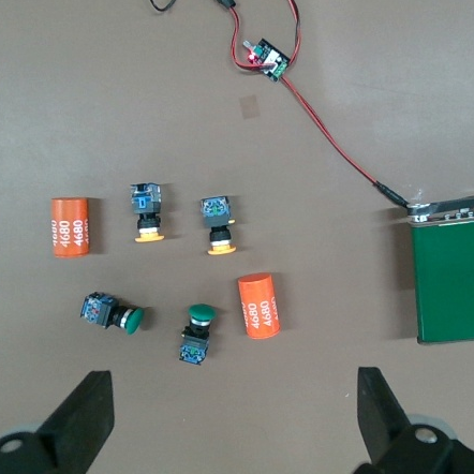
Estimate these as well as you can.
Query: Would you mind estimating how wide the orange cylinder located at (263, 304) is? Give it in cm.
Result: 4.5 cm
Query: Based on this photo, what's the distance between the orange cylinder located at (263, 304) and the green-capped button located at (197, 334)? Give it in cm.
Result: 10.7 cm
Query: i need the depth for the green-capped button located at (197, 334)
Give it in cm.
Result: 58.3 cm
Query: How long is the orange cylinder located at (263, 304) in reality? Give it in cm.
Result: 8.7 cm
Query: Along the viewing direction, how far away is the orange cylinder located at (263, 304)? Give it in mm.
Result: 557 mm
